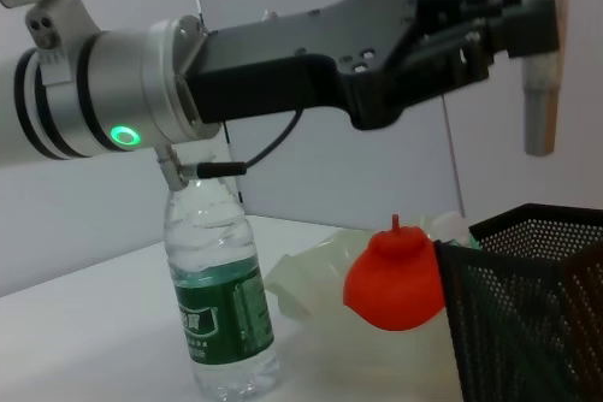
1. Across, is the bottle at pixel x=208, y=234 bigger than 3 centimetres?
Yes
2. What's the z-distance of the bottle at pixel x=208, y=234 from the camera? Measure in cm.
47.4 centimetres
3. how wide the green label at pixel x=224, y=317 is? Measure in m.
0.057 metres
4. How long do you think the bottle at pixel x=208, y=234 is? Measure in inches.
5.8 inches
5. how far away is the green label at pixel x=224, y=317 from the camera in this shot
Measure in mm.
476 millimetres
